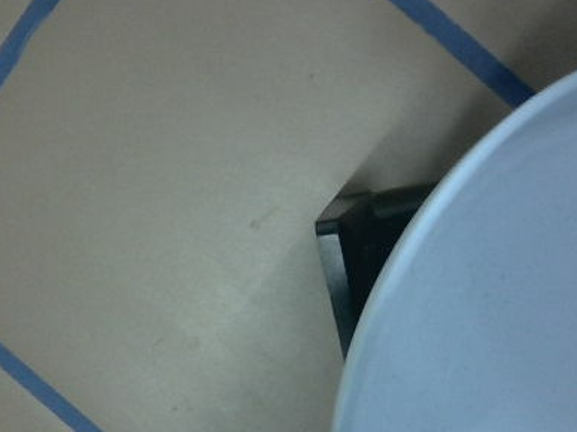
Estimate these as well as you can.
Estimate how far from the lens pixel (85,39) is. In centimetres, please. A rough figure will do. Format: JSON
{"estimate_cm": 30}
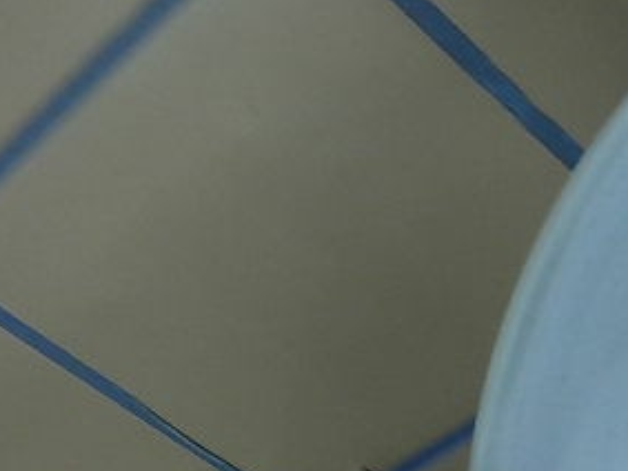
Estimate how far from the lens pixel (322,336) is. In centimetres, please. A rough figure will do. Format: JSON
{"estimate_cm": 47}
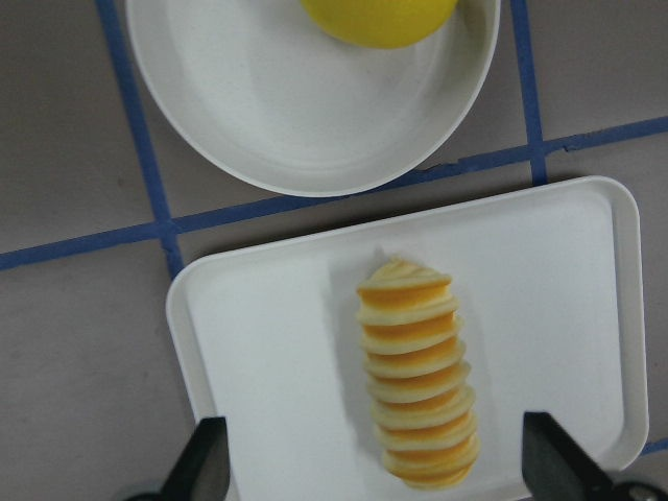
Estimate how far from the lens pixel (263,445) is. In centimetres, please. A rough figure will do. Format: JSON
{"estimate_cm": 33}
